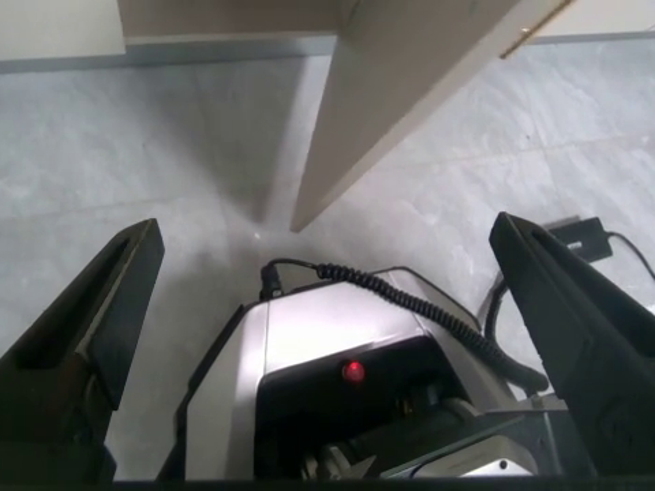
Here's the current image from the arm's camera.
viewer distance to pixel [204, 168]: 821 mm.
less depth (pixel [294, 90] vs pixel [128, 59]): Pixel [128, 59].
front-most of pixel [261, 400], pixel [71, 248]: Pixel [261, 400].
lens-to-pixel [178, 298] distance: 759 mm.
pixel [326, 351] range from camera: 570 mm.
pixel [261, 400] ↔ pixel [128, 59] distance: 634 mm.
